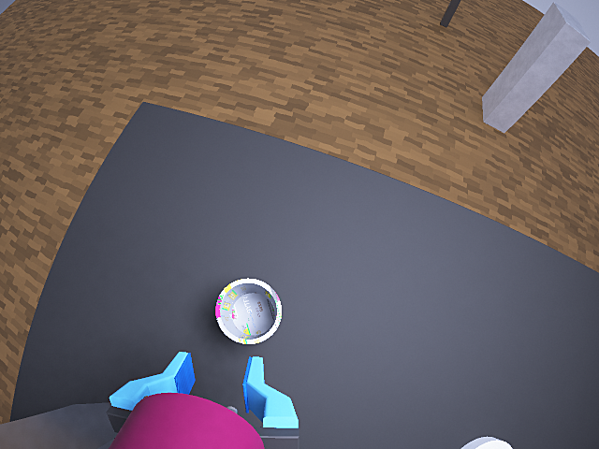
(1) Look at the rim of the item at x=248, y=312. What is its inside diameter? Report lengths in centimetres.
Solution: 4 centimetres
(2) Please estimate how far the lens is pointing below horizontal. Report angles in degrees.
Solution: 70 deg
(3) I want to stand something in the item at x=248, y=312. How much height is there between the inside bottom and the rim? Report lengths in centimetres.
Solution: 5 centimetres
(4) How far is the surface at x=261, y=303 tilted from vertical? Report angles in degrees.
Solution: 90 deg
